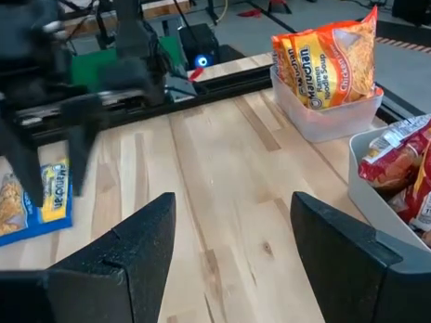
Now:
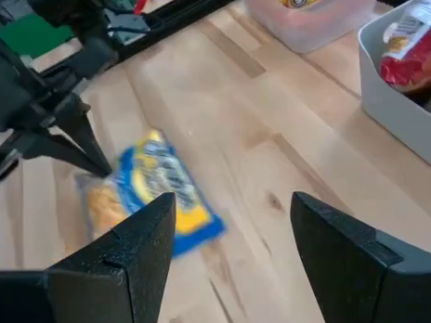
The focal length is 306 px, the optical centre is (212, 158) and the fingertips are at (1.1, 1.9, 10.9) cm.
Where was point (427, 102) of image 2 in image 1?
[391, 198]
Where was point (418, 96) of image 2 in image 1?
[386, 192]
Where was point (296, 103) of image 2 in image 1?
[299, 178]
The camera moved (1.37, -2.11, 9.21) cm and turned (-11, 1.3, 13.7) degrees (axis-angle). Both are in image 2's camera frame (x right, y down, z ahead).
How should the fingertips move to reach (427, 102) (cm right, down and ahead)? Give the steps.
Match in image 1: (391, 198)
Lens distortion: small
Corrected for the turn = (391, 198) rotated by (11, -1.3, -13.7) degrees = (380, 97)
Disparity in x = 380 - 427 = -47 px
Pixels from centre = 380 - 212 = 168 px
Depth = (focal length * move right - pixels from centre * move ahead) / disparity = (306 * 1.37 - 168 * 9.21) / (-47) = (419.22 - 1547.28) / (-47) = -1128.06 / (-47) = 24.0 cm
Right of the camera ≈ 17.2 cm
Down from the camera ≈ -4.5 cm
From the fingertips = (right, down, depth) - fingertips = (17.2, -4.5, 24.0) - (1.1, 1.9, 10.9) = (16.1, -6.4, 13.1) cm
Is that point where the fingertips would close? no
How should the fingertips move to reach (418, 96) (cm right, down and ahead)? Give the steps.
Match in image 1: (386, 192)
Lens distortion: small
Corrected for the turn = (386, 192) rotated by (11, -1.3, -13.7) degrees = (375, 92)
Disparity in x = 375 - 418 = -43 px
Pixels from centre = 375 - 212 = 163 px
Depth = (focal length * move right - pixels from centre * move ahead) / disparity = (306 * 1.37 - 163 * 9.21) / (-43) = (419.22 - 1501.23) / (-43) = -1082.01 / (-43) = 25.2 cm
Right of the camera ≈ 17.3 cm
Down from the camera ≈ -5.2 cm
From the fingertips = (right, down, depth) - fingertips = (17.3, -5.2, 25.2) - (1.1, 1.9, 10.9) = (16.2, -7.1, 14.3) cm
Is that point where the fingertips would close? no
